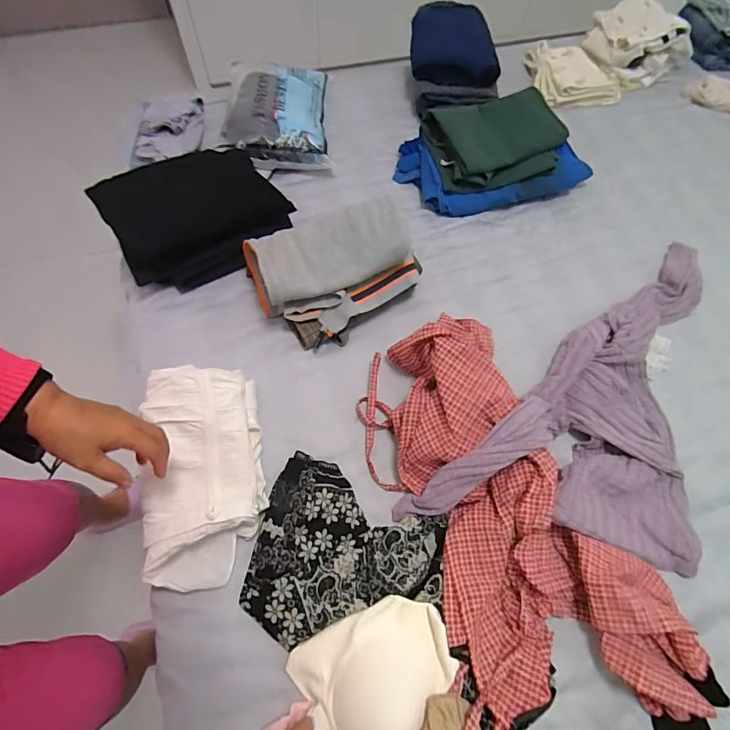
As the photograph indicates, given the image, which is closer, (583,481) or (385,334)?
(583,481)

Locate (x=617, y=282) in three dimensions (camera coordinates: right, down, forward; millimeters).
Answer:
(483, -160, 832)

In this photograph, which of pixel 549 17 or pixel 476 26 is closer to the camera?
pixel 476 26

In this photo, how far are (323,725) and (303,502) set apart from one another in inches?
9.99

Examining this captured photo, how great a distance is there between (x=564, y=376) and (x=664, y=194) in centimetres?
59.9

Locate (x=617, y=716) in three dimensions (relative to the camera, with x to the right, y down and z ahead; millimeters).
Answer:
(319, 444, 579)

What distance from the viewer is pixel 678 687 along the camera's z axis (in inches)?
21.63

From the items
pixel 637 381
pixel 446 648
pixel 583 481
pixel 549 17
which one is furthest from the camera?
pixel 549 17

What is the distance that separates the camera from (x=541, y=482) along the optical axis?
59.9cm

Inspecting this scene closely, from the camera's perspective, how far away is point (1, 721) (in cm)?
46.7

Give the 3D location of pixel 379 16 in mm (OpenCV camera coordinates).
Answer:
(39, -950, 1123)

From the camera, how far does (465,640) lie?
555mm

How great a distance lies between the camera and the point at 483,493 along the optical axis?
2.111 ft

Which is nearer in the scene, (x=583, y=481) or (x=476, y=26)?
(x=583, y=481)

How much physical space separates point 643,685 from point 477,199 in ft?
2.655

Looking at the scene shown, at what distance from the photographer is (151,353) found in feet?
2.483

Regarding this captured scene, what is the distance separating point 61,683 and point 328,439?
456mm

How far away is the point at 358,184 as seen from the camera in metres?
0.918

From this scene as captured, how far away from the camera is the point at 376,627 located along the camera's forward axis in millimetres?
567

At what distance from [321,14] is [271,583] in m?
1.482

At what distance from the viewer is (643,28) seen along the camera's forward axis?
3.561ft

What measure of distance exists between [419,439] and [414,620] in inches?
9.01

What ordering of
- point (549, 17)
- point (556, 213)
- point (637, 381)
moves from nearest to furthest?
1. point (637, 381)
2. point (556, 213)
3. point (549, 17)
